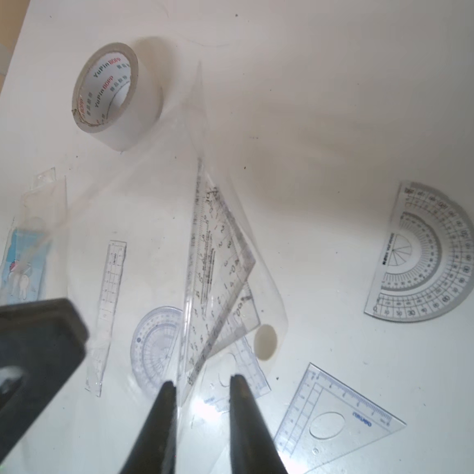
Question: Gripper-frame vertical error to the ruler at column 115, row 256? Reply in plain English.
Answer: It's 7.1 cm down.

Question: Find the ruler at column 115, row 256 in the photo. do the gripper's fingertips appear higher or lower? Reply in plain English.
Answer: In the photo, the gripper's fingertips appear lower than the ruler at column 115, row 256.

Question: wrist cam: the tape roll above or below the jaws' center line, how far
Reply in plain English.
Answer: Go 6.8 cm up.

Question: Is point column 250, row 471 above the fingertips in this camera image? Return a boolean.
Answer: False.

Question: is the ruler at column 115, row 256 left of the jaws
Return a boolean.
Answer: True

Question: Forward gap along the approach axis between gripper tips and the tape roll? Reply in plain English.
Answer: That'd be 24.4 cm.

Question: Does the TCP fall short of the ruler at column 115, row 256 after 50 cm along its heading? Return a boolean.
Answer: False

